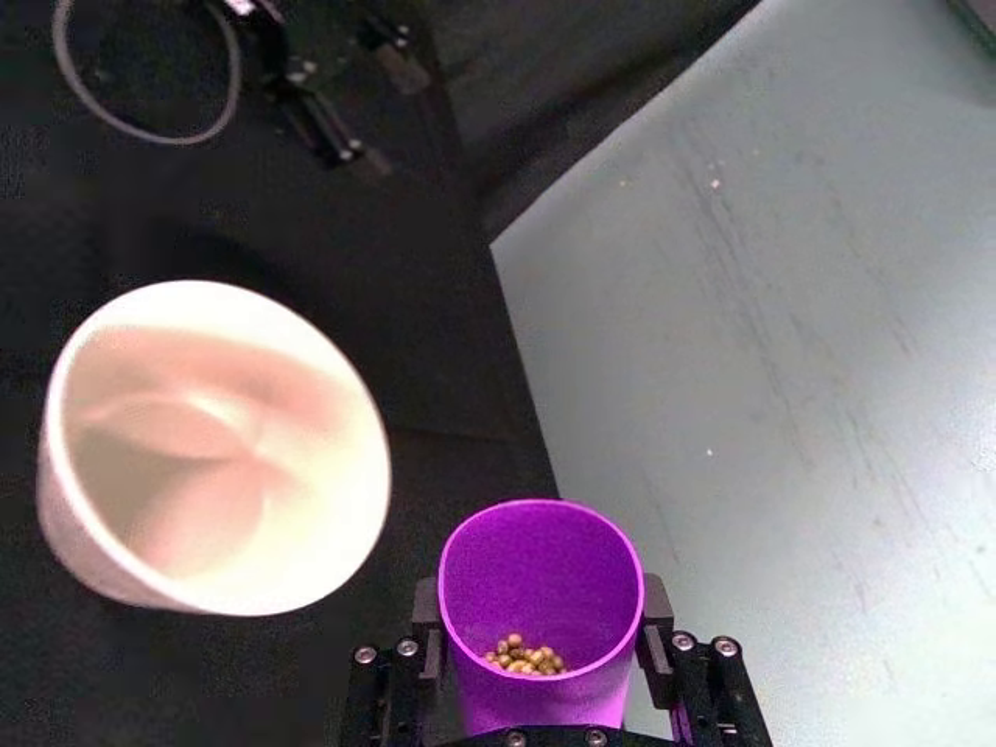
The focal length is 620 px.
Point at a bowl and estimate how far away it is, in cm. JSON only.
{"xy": [94, 545], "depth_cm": 18.3}
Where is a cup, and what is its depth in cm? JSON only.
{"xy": [537, 578], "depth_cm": 17.1}
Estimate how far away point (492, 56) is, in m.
0.831
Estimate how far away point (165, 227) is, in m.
0.337
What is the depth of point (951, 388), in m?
0.593
